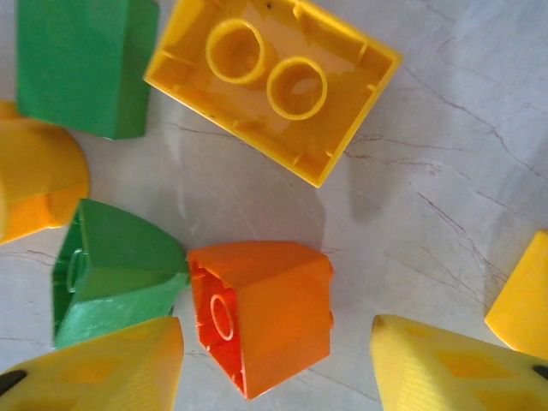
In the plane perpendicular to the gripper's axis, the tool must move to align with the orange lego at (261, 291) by 3 mm left and 18 mm up.
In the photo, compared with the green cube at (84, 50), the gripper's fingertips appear lower.
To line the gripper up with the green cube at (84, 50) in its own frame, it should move 50 mm left and 71 mm up.
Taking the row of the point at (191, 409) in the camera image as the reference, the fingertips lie above it.
